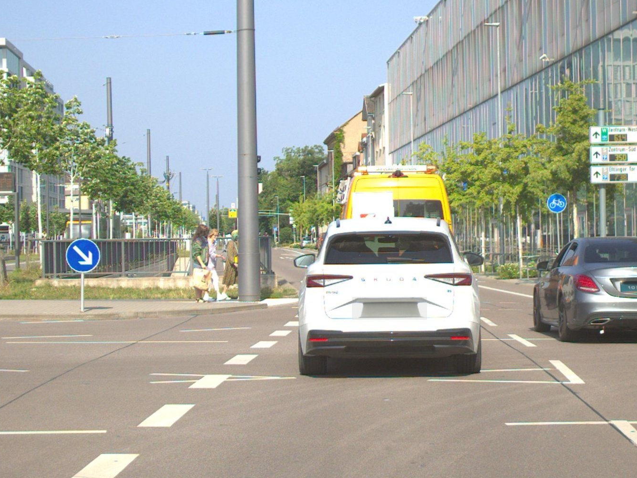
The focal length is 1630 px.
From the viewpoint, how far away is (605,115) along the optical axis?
51614 millimetres

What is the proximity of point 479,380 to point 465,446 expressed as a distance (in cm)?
460

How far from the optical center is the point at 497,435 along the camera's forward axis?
11.6m

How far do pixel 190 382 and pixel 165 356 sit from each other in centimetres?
349

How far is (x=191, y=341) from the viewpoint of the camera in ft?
73.1

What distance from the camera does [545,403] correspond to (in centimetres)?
1366

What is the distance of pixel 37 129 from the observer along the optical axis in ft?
135

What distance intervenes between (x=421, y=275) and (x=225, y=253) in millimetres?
19294

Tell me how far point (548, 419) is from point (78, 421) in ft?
11.9

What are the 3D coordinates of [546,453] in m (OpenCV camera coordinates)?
(1.50, 1.40, 10.66)

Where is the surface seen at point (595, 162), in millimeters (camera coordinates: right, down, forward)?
(8617, -2379, 50541)

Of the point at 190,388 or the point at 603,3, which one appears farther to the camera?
the point at 603,3

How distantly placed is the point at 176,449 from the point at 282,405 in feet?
8.62

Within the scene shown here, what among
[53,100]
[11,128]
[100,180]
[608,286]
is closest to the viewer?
[608,286]

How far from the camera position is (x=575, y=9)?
2798 inches

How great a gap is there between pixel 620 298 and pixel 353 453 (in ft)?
33.4

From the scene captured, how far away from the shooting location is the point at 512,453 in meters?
10.7

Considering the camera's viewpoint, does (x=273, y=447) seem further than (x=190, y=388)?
No

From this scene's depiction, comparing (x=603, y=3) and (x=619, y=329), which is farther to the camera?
(x=603, y=3)

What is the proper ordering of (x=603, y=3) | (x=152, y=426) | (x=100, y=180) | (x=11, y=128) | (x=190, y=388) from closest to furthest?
1. (x=152, y=426)
2. (x=190, y=388)
3. (x=11, y=128)
4. (x=603, y=3)
5. (x=100, y=180)

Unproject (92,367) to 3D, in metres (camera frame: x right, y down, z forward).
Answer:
(-2.45, 1.38, 17.69)

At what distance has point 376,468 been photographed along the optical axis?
10.2 m

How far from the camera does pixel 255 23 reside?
116ft
